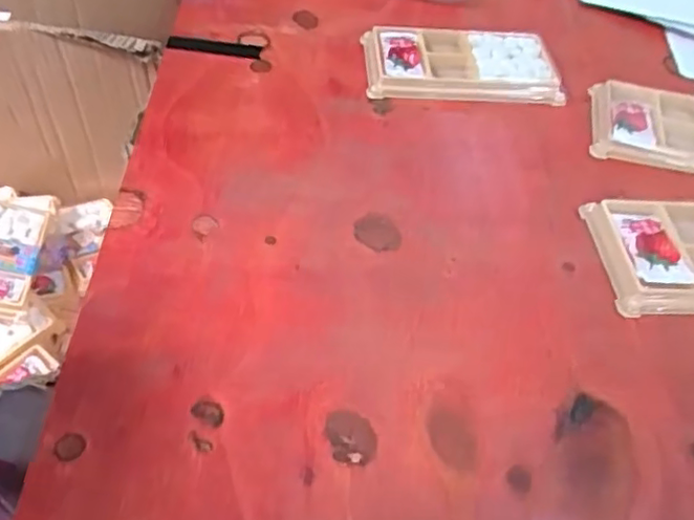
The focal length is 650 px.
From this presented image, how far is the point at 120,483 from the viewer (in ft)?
0.837

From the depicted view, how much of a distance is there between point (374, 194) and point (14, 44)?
424mm

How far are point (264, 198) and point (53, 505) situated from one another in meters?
0.190

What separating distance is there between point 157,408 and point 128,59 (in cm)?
40.9

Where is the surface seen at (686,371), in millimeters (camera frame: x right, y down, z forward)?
(163, 54, 313)

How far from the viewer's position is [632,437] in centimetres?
29.3

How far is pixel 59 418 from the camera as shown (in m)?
0.274

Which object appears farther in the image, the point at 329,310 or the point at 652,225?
the point at 652,225

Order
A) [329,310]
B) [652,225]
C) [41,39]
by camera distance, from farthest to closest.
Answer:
[41,39] > [652,225] > [329,310]

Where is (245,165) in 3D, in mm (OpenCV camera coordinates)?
(-61, -57, 390)

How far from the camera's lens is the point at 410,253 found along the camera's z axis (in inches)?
14.09

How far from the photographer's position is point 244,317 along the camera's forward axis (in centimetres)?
31.7

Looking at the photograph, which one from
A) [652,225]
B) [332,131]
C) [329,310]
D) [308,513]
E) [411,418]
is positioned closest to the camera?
[308,513]

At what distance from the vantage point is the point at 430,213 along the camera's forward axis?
0.373 meters

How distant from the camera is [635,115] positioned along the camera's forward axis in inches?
17.28

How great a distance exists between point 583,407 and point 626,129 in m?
0.212

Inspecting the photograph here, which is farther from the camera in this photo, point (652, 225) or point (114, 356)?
point (652, 225)

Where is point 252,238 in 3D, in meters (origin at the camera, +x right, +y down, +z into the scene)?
(-0.051, -0.012, 0.350)

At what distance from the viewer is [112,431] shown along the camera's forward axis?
271mm

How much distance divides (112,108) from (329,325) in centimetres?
43.4

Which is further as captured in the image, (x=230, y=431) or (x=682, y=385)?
(x=682, y=385)

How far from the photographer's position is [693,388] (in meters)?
0.307

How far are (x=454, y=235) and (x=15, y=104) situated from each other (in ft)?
1.668
